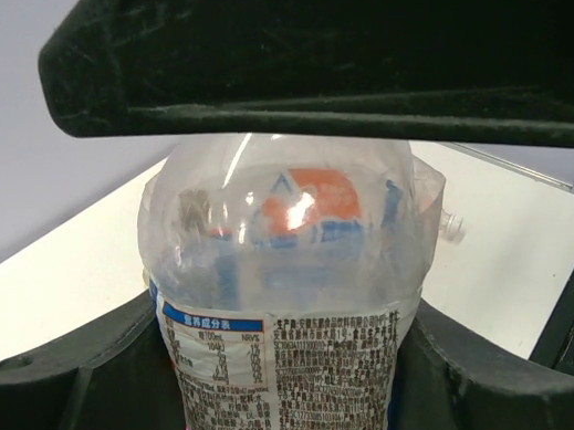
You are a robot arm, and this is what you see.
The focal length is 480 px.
Prompt: Report the depth value at the point at x=278, y=406. Report lengths in cm.
Response: 9.4 cm

Prompt: What's the straight distance from the point at x=287, y=239 over to the point at x=406, y=377? Report lengths in cm.
Response: 4.3 cm

Prompt: Which one's further back, the point at x=126, y=240 or the point at x=368, y=425?
Response: The point at x=126, y=240

